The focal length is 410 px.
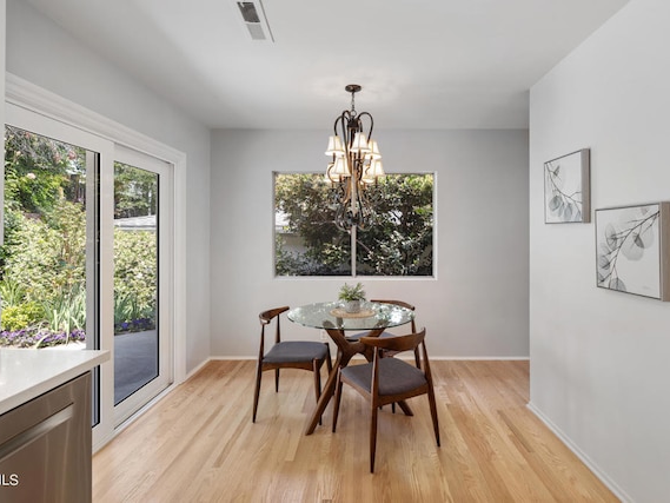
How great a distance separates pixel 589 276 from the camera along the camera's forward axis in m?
2.35

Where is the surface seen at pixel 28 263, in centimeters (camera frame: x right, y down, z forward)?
(-157, 6, 215)

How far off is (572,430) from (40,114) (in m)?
3.51

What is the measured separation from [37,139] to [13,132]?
15 cm

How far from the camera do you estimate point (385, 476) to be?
2256mm

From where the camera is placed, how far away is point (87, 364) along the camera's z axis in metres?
1.49

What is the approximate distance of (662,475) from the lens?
5.87 feet

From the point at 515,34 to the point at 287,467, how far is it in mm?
2796

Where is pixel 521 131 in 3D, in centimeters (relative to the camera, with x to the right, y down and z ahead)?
(198, -128, 433)

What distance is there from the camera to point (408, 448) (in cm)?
255

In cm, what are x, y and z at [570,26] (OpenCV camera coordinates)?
(129, -123, 222)

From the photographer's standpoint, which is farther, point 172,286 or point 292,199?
point 292,199

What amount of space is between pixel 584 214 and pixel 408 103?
1782mm

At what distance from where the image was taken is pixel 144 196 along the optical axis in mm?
3302

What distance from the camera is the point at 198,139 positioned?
415 centimetres

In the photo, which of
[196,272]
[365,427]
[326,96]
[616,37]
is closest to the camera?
[616,37]

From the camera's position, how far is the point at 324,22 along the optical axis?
2231 mm

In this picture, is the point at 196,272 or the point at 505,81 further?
the point at 196,272

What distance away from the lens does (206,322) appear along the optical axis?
439 cm

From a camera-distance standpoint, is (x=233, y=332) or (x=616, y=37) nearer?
(x=616, y=37)

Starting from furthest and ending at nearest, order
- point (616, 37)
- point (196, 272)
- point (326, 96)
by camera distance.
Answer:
point (196, 272)
point (326, 96)
point (616, 37)

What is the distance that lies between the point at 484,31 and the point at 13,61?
2.39 meters

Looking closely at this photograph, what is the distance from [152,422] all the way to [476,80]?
3.42m
